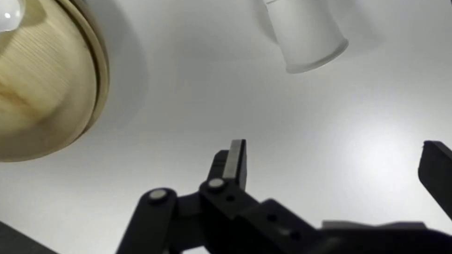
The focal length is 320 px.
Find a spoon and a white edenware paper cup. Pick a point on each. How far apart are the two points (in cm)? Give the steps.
Spoon: pixel (1, 0), depth ≈ 31.1 cm
White edenware paper cup: pixel (311, 41), depth ≈ 33.4 cm
Difference in the image plane ≈ 30.8 cm
Depth difference = 33.4 - 31.1 = 2.3 cm
Distance = sqrt(difference in the image plane^2 + depth difference^2) = sqrt(30.8^2 + 2.3^2) = 30.9 cm
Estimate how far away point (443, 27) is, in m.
0.412
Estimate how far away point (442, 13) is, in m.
0.402
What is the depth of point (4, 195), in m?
0.496
